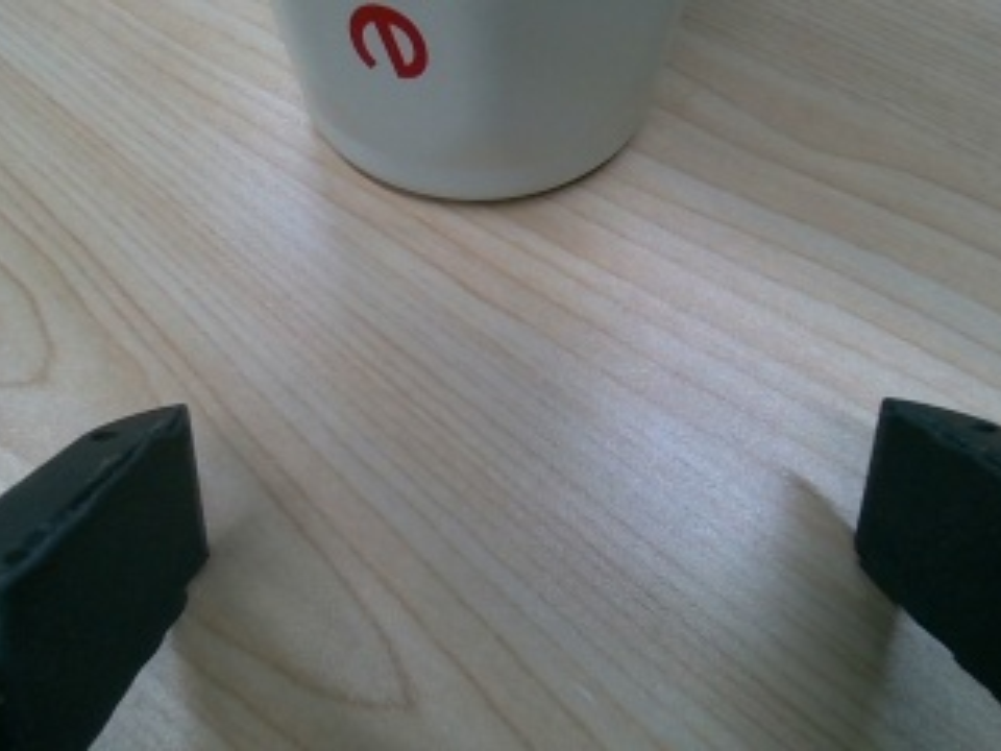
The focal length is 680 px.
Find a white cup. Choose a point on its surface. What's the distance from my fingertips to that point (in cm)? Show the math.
Where the fingertips would meet: at (525, 414), depth ≈ 11.2 cm
White cup: at (480, 98), depth ≈ 9.8 cm
Forward = object depth − fingertip depth = 9.8 − 11.2 = -1.4 cm
Right of the fingertips ≈ -0.8 cm
Down from the fingertips ≈ -4.6 cm
Total distance = √(forward² + right² + down²) = √((-1.4)² + (-0.8)² + (-4.6)²) = 4.9 cm
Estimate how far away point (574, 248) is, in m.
0.116
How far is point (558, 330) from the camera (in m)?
0.109
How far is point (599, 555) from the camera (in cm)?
9.3
